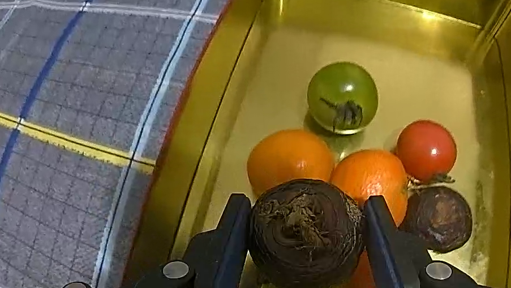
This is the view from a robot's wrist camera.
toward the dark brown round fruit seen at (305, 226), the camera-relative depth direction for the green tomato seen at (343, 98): closer
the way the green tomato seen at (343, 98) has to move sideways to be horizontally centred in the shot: left.
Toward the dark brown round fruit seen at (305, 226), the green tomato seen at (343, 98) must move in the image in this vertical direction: down.
